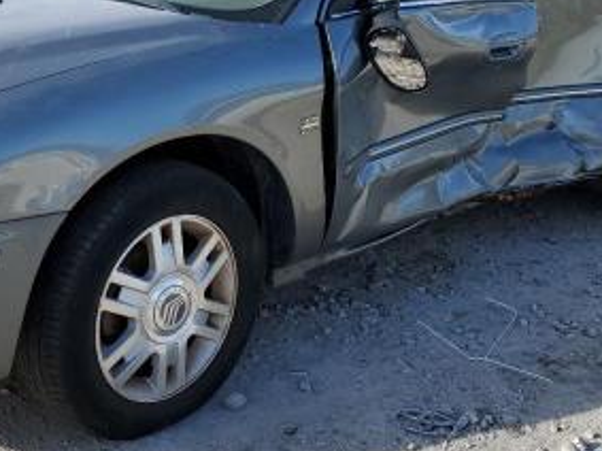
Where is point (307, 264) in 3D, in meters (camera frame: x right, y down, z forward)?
(0.02, 0.11, 3.44)

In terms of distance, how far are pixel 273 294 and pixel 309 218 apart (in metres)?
0.81

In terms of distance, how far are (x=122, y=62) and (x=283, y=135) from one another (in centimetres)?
55

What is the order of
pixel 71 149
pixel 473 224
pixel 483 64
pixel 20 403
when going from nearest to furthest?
1. pixel 71 149
2. pixel 20 403
3. pixel 483 64
4. pixel 473 224

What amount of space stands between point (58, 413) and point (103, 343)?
21cm

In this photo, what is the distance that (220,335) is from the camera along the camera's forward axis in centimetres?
319

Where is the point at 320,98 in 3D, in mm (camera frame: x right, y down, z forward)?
(53, -358, 3262)

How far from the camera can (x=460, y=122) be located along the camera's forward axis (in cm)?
379

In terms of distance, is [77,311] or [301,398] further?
[301,398]

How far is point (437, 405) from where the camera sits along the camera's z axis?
3.43 m

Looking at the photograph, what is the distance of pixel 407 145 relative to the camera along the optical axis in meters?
3.59

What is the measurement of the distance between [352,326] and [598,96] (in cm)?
141

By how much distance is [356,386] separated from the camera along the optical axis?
3489mm

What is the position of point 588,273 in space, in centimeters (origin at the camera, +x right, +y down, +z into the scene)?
(109, 18, 458)

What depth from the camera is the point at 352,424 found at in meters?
3.27

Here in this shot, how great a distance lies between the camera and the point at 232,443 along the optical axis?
3.10 m

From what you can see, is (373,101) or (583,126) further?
(583,126)

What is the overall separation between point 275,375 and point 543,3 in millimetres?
1703

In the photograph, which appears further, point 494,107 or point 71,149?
point 494,107

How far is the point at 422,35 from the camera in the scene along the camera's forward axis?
3536mm

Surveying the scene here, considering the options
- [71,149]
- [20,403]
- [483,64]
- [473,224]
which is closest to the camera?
[71,149]

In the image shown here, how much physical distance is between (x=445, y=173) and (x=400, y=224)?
25 centimetres

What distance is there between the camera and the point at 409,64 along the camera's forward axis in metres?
3.47
